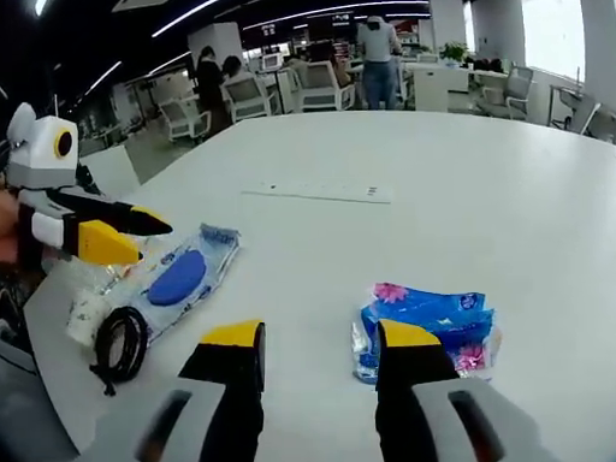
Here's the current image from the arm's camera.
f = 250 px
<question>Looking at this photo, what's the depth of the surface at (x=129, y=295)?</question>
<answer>~32.6 cm.</answer>
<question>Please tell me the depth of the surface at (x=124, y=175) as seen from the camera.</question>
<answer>~170.9 cm.</answer>
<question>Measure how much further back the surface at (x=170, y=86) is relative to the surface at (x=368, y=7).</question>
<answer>~77.3 cm.</answer>
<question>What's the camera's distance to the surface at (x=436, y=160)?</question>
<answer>~48.8 cm.</answer>
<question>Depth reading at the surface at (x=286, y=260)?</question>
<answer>~34.2 cm.</answer>
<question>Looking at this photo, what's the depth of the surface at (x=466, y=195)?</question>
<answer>~37.7 cm.</answer>
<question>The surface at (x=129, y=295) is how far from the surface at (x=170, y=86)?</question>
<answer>~610.6 cm.</answer>
